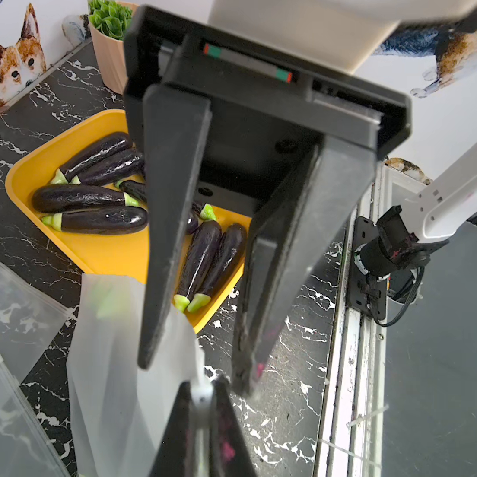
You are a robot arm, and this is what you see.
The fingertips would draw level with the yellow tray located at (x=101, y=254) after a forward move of 12.9 inches.
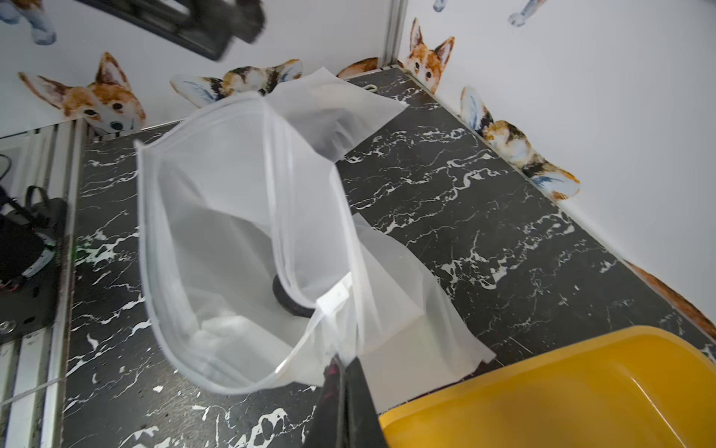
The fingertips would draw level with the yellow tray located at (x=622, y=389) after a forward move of 4.4 inches.
